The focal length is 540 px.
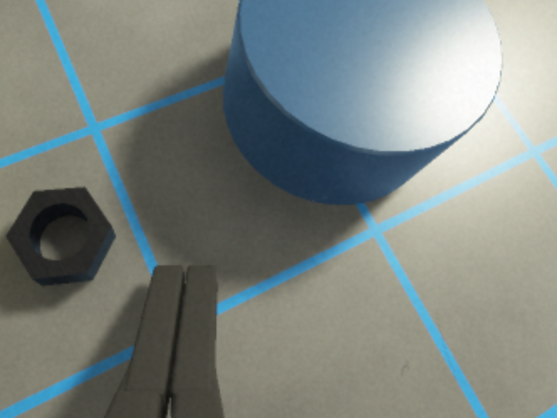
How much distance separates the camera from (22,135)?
129 mm

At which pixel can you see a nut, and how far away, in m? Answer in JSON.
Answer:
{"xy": [44, 215], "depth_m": 0.119}

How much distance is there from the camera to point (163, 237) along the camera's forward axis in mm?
129

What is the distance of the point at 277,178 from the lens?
13.3 cm

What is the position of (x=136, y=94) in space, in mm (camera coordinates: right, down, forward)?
(-38, -30, 138)

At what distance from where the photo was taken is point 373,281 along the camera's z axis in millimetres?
136

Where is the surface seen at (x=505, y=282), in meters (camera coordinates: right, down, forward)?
(0.056, 0.017, 0.142)

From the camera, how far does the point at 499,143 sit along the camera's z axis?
0.154 m

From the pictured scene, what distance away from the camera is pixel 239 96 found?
0.120 meters

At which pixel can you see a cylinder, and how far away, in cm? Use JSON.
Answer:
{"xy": [356, 62], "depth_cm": 11.1}

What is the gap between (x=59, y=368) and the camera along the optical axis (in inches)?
4.62

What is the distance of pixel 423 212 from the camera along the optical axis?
144 millimetres
